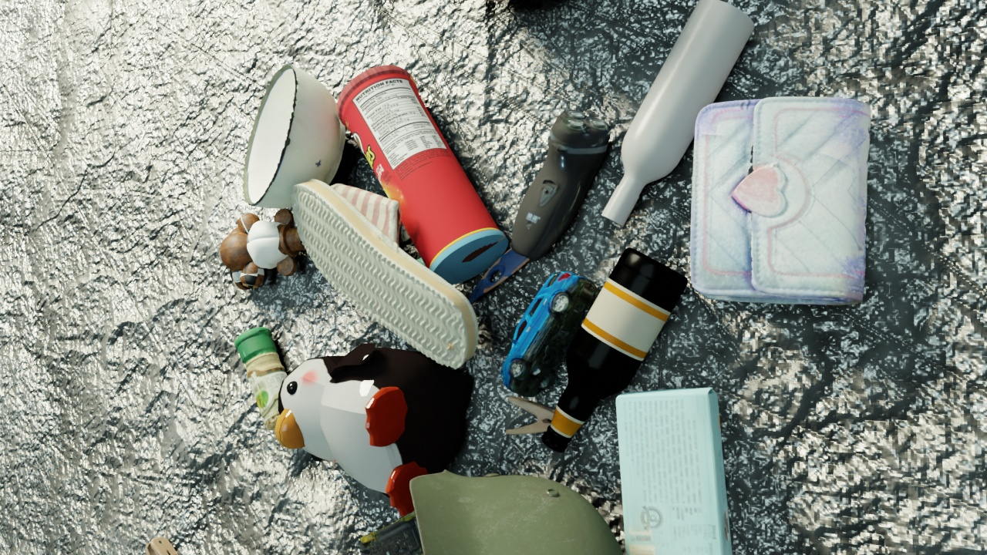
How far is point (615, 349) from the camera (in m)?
0.570
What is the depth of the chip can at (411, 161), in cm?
69.3
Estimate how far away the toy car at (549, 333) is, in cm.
63.0
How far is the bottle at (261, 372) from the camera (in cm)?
77.5
